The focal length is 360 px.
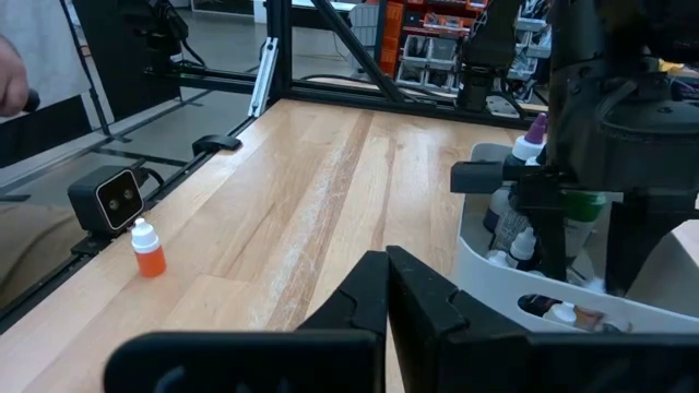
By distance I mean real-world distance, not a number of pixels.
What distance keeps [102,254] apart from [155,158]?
2.018 metres

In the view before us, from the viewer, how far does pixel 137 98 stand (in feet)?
8.422

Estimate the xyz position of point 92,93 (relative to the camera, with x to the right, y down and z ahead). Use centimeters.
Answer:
(-164.2, -66.4, 223.0)

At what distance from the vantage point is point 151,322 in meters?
0.242

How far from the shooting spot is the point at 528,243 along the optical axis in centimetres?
27.8

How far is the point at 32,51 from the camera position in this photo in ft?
6.431

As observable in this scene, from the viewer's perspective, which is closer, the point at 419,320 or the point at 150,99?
the point at 419,320

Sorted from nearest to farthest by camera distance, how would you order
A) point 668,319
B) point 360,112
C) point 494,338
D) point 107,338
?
point 494,338
point 668,319
point 107,338
point 360,112

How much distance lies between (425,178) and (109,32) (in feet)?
8.764

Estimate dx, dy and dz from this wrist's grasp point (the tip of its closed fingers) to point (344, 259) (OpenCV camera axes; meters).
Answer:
(-0.017, 0.035, 0.203)

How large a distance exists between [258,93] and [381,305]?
0.593 m

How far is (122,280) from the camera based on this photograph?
27.2cm

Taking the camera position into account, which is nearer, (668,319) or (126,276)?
(668,319)

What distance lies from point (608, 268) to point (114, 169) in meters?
0.397

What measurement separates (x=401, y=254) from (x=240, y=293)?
8.11 inches

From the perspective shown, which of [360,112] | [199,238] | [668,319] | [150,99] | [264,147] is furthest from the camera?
[150,99]

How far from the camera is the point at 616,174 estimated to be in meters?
0.179

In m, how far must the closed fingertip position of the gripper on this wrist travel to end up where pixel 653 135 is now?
0.150

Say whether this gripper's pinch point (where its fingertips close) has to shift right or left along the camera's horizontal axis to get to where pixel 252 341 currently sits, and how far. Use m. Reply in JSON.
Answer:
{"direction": "left", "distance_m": 0.020}

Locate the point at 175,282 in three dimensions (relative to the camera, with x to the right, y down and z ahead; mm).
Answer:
(-137, 65, 275)

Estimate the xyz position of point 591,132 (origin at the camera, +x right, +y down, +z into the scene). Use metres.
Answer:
(0.131, -0.036, 0.192)

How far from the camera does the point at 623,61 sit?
0.200 meters

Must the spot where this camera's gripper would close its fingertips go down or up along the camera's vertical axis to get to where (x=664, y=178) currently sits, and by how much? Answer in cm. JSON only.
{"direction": "up", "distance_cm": 2.8}

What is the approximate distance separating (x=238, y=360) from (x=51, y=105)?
2.706 metres

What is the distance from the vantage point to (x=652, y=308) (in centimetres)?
18.1

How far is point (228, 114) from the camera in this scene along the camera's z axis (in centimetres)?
276.2

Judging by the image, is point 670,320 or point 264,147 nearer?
point 670,320
